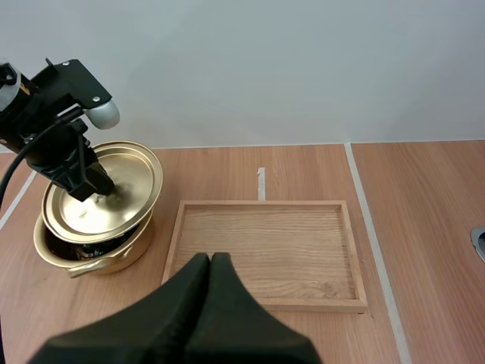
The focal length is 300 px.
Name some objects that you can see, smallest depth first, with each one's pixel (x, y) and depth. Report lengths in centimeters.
1. gold pot: [50, 247]; 39.2 cm
2. wooden tray: [289, 255]; 41.7 cm

